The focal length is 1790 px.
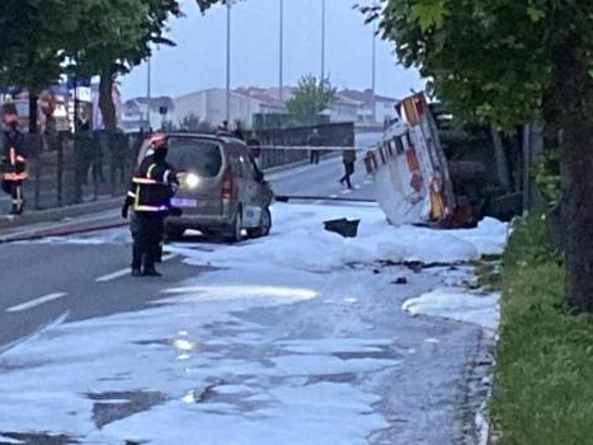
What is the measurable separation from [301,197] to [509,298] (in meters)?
27.7

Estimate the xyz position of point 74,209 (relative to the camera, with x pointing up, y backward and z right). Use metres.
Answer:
(0.27, -35.72, -4.45)

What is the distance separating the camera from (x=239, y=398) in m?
12.0

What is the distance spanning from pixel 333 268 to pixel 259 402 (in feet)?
37.5

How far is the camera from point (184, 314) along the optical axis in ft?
56.0

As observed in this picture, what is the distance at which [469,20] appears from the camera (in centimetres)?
1317

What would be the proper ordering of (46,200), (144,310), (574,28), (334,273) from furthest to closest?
(46,200)
(334,273)
(144,310)
(574,28)

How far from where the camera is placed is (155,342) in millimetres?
14853

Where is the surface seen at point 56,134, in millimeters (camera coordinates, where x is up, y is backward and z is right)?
(1858, -37599, -5054)

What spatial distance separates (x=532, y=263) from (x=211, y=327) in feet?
17.1

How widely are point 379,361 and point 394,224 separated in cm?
1758

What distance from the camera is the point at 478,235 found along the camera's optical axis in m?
28.9

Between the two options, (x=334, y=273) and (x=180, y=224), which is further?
(x=180, y=224)

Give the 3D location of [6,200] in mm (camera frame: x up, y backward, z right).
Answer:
(462, -37163, -6026)

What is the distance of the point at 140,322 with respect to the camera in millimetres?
16330

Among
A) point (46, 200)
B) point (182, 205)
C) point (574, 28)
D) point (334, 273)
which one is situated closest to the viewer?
point (574, 28)

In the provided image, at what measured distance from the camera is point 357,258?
24.2m

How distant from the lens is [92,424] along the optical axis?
35.9 feet

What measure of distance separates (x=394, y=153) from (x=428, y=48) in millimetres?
17576

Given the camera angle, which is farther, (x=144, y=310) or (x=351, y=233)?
(x=351, y=233)

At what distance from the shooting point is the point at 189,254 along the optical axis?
2450 cm

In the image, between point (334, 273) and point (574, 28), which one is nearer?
point (574, 28)

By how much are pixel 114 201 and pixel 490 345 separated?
986 inches
